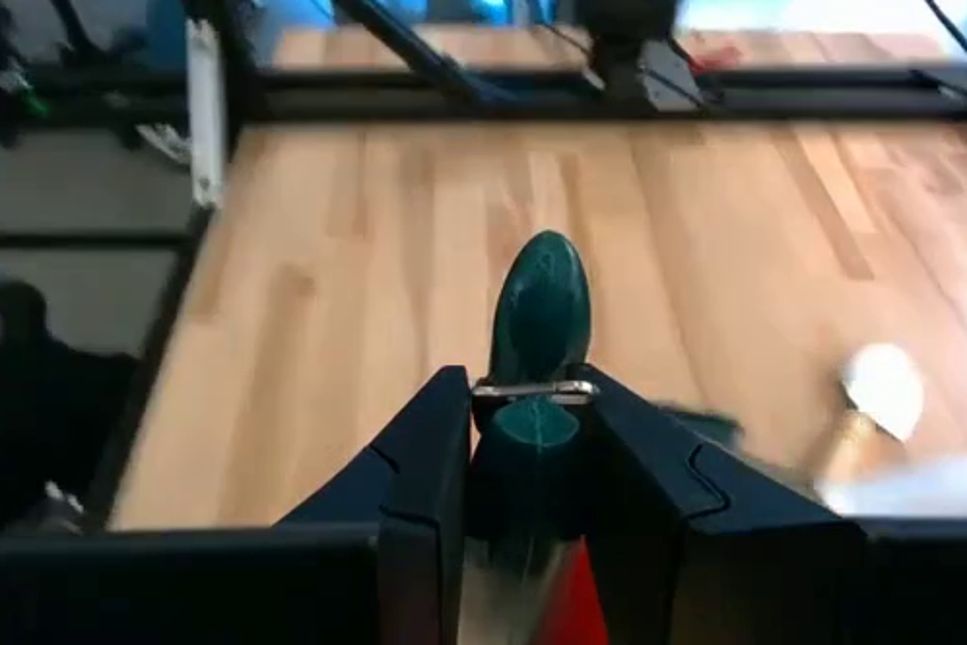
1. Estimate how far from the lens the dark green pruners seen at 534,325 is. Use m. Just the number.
0.099
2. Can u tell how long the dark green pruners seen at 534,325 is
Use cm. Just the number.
2.4
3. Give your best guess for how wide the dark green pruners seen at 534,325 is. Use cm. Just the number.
1.5
